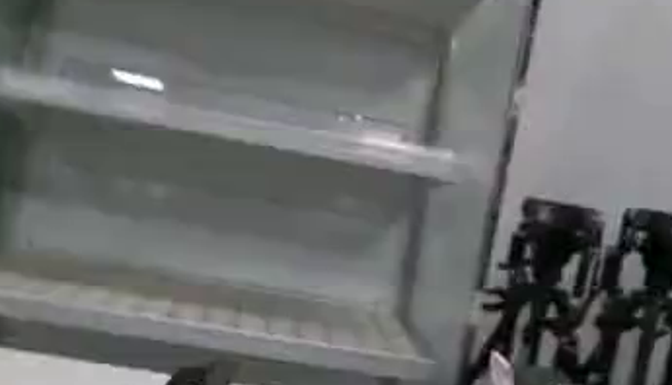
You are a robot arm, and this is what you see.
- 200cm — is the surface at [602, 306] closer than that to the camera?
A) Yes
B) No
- A
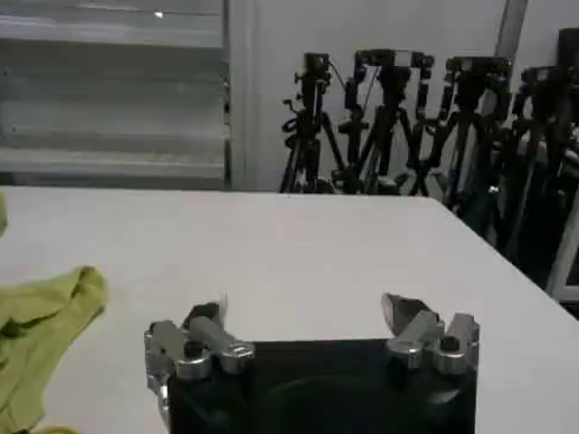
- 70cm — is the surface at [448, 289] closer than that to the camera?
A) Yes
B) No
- A
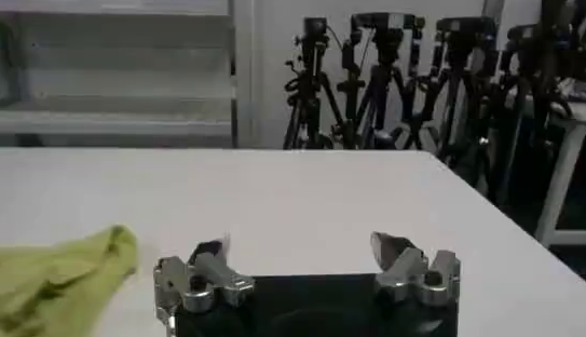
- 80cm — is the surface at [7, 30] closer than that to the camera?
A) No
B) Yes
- A
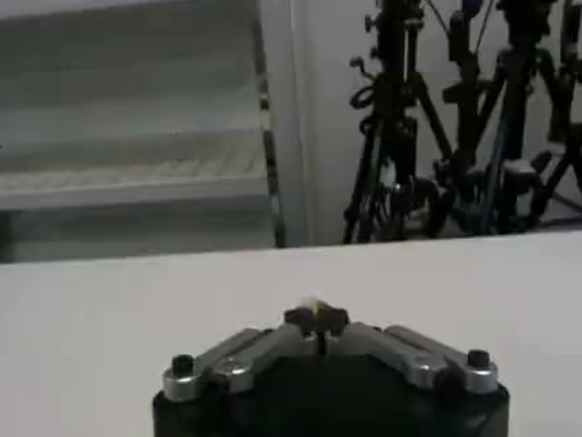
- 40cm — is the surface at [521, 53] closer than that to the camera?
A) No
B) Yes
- A
